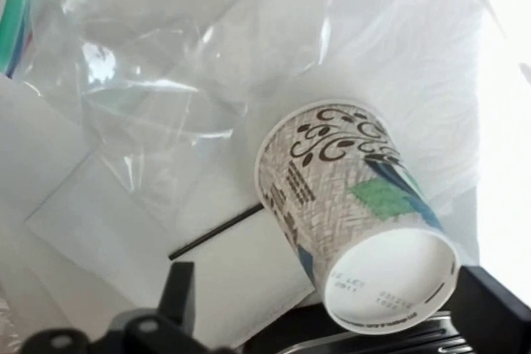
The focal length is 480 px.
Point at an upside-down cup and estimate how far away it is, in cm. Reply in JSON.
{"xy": [347, 186], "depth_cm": 22.7}
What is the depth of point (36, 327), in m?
0.37
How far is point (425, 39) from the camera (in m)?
0.26
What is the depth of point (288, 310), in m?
0.38
